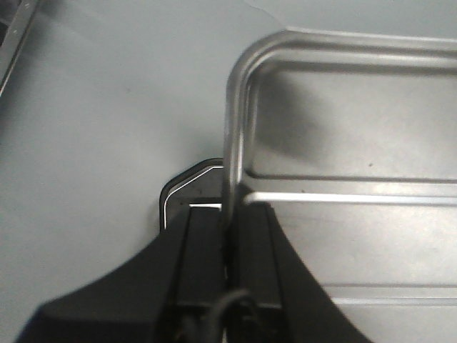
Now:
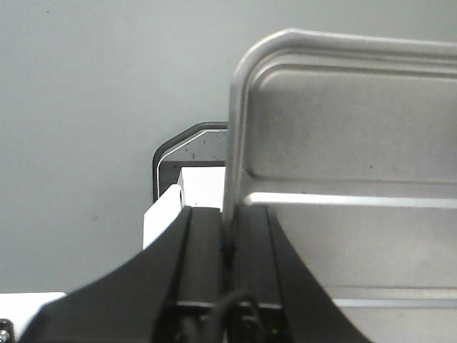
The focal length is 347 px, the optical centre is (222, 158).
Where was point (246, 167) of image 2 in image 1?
moved
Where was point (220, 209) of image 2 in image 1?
on the gripper
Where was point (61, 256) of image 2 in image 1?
hidden
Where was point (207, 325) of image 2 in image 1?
on the gripper
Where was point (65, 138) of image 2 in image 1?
[69, 180]
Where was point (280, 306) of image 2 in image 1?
on the gripper
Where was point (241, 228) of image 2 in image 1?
on the gripper
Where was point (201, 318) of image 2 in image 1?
on the gripper
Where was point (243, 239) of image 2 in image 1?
on the gripper
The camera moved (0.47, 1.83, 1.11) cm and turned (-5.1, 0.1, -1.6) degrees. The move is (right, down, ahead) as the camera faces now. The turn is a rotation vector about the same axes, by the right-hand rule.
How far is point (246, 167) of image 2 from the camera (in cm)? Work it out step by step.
In image 1: it moved, so can't triangulate
Estimated depth ≈ 12.9 cm
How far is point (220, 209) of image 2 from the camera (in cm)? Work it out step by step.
In image 1: it moves with the camera, so can't triangulate
Estimated depth ≈ 12.4 cm
